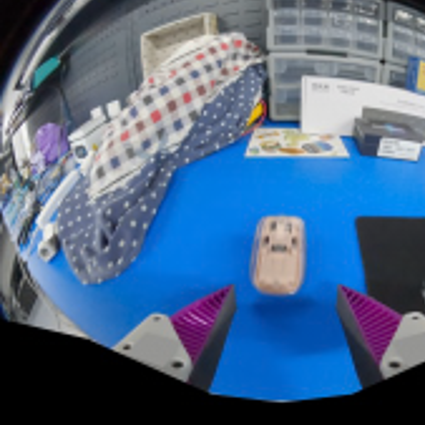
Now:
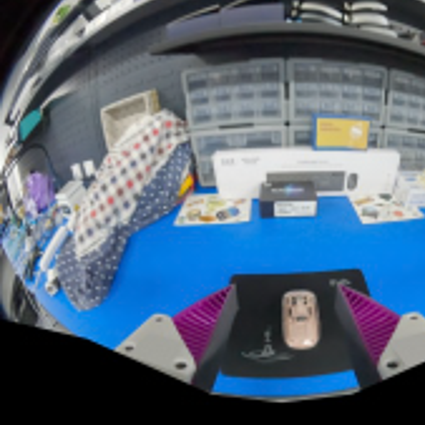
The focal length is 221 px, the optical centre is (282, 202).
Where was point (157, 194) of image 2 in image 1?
[222, 117]
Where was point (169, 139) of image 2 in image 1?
[236, 61]
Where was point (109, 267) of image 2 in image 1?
[144, 210]
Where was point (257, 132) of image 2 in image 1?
[351, 63]
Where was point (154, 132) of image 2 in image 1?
[222, 46]
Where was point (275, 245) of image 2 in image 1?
[390, 185]
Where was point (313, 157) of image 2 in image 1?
[411, 99]
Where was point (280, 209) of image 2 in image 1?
[385, 147]
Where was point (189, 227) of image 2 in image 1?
[267, 159]
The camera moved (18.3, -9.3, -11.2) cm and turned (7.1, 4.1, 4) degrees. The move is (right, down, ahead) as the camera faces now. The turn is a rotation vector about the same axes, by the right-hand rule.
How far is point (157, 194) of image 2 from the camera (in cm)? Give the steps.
Match in image 1: (222, 117)
Lens distortion: too large to triangulate
Depth by eye ≈ 54.7 cm
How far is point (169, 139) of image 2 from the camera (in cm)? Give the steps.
Match in image 1: (236, 61)
Lens distortion: too large to triangulate
Depth by eye ≈ 62.5 cm
